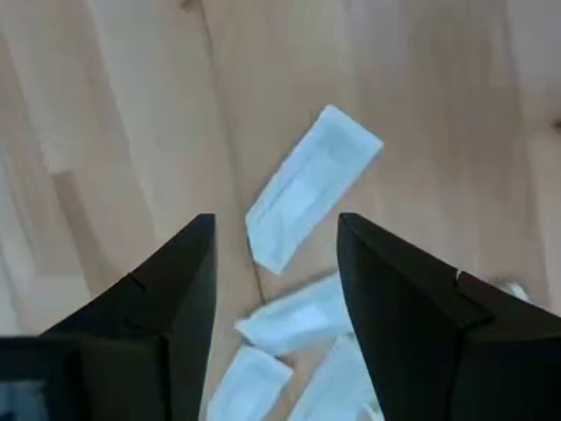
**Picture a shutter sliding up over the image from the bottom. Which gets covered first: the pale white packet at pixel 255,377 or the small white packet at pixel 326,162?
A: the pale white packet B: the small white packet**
A: the pale white packet

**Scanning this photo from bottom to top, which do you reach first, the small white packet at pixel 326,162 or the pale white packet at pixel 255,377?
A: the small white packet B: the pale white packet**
B: the pale white packet

